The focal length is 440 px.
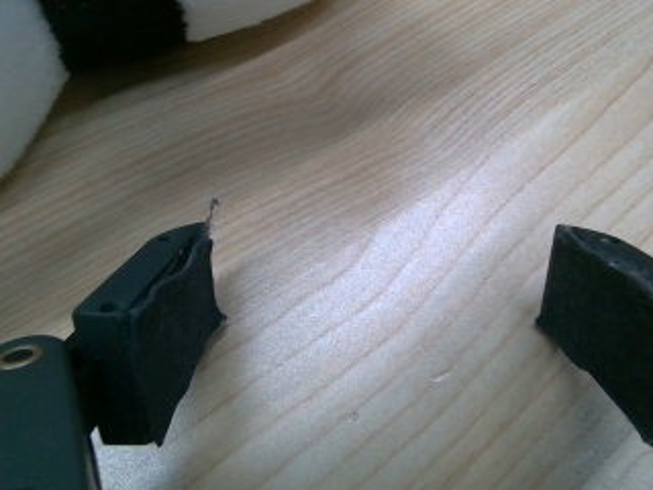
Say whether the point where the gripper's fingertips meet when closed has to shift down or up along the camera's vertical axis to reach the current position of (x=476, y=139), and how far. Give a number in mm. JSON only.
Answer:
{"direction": "up", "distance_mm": 32}

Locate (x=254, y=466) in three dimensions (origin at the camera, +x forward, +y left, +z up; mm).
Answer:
(89, 15, -44)

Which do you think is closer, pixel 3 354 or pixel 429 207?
pixel 3 354

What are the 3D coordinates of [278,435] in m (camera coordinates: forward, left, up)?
(0.091, 0.010, -0.039)

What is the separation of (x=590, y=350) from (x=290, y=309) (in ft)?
0.201

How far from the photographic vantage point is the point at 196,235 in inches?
3.44

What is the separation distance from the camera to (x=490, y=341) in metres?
0.099

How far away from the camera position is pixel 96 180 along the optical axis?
0.399 ft

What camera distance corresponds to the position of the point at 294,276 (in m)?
0.107

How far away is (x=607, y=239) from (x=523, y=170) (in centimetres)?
4.4

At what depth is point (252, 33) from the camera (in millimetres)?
147

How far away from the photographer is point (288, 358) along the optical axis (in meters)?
0.098

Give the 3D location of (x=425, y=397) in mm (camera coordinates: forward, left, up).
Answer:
(94, -21, -32)

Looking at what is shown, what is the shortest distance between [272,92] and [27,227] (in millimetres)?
77

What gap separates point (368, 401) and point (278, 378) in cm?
2.0

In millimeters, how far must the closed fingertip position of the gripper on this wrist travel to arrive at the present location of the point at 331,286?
14

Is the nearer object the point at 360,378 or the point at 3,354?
the point at 3,354

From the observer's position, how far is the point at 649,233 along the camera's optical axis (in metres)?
0.111

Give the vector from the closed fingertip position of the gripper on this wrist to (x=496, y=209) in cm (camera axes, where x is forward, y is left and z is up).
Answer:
(0.4, -3.3, 1.1)

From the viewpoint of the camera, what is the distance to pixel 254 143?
0.415ft

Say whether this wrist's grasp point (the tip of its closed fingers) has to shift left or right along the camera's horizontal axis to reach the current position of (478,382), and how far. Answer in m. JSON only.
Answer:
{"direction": "right", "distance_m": 0.021}

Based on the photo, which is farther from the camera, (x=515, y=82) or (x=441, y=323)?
(x=515, y=82)

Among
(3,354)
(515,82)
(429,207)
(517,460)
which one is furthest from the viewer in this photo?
(515,82)

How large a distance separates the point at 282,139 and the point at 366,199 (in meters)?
0.031

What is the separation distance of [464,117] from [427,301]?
5.9 cm

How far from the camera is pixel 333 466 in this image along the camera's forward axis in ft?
0.290

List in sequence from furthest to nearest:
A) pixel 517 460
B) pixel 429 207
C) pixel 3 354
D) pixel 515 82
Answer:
pixel 515 82 > pixel 429 207 > pixel 517 460 > pixel 3 354
